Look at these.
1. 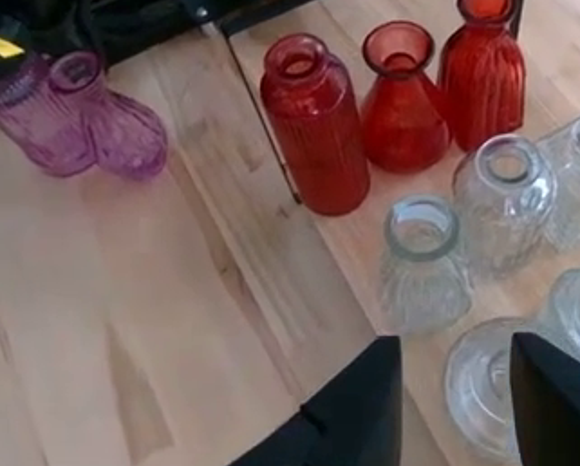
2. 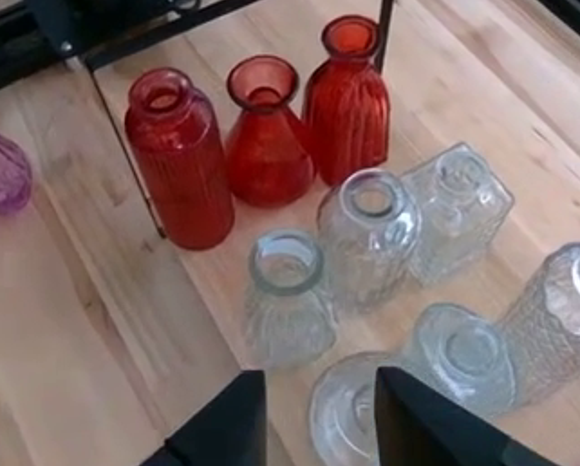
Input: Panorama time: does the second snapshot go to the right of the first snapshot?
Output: yes
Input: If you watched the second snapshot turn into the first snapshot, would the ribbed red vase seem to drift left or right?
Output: right
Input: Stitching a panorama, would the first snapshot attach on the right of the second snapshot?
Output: no
